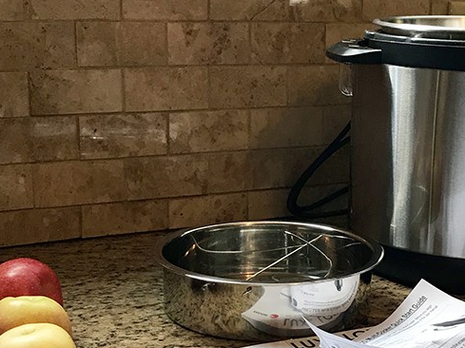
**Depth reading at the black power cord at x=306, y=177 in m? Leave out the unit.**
1.66

